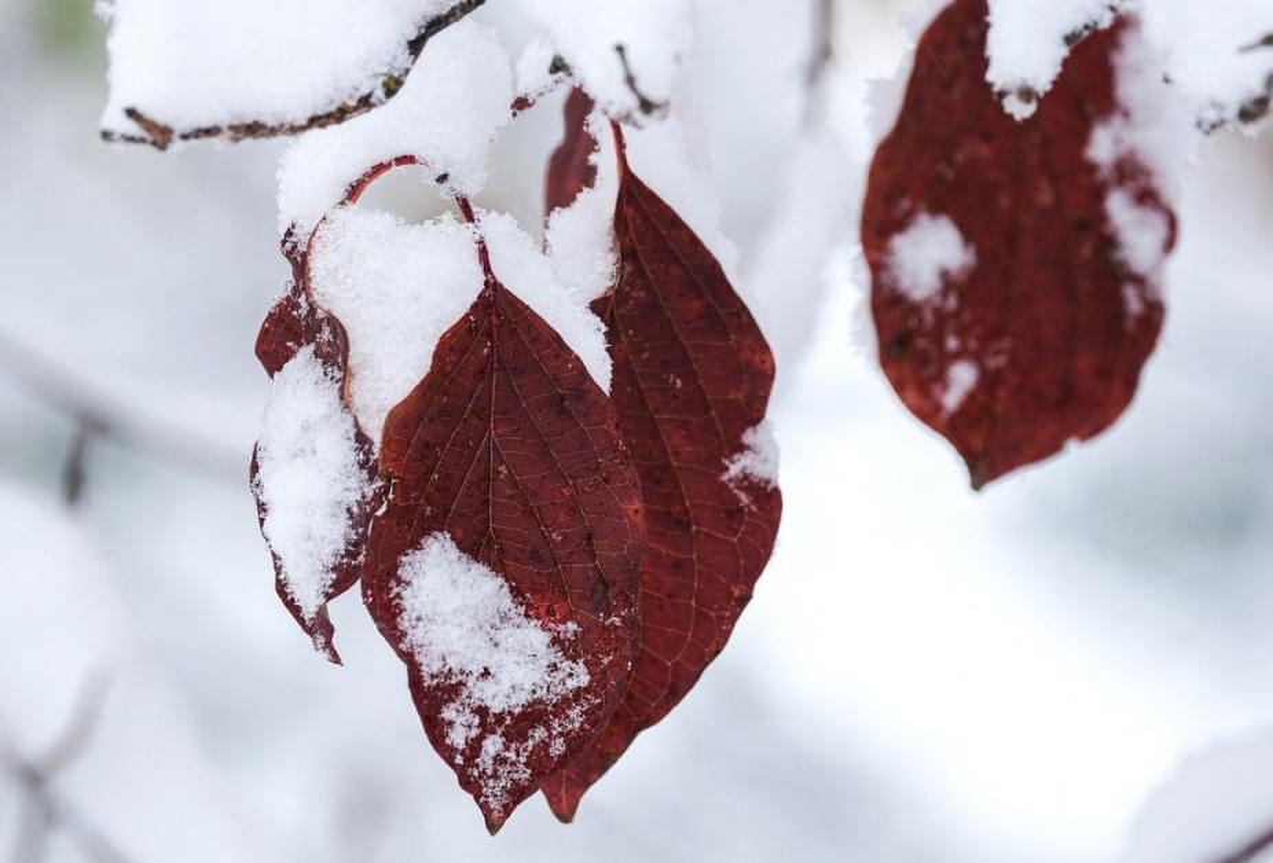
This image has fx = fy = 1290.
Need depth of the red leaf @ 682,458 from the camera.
~0.121 meters
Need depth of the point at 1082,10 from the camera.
~0.102 meters
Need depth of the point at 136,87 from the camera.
~0.099 meters
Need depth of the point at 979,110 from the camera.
~0.109 meters
